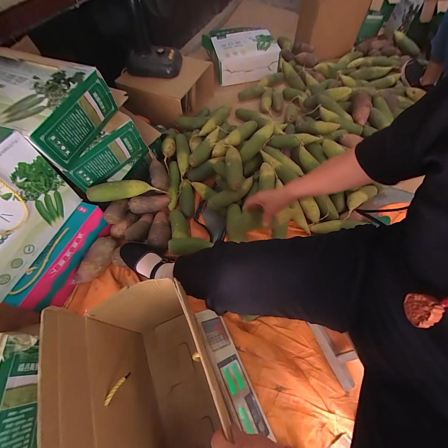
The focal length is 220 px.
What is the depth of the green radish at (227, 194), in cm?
79.1
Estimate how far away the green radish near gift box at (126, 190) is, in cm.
76.7
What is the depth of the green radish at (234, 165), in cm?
80.9
